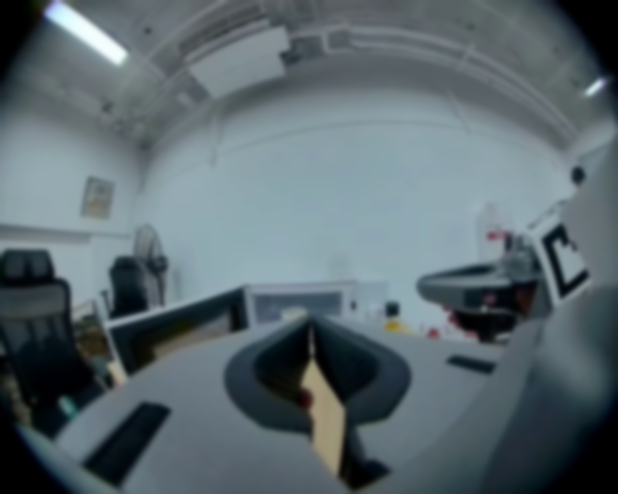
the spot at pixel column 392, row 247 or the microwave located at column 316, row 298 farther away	The spot at pixel column 392, row 247
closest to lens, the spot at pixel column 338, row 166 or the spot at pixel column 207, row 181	The spot at pixel column 338, row 166
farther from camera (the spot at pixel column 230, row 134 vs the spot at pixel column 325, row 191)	The spot at pixel column 230, row 134
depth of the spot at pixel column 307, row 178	1113 mm
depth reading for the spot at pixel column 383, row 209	1011 mm
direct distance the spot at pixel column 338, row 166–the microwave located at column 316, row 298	973 mm
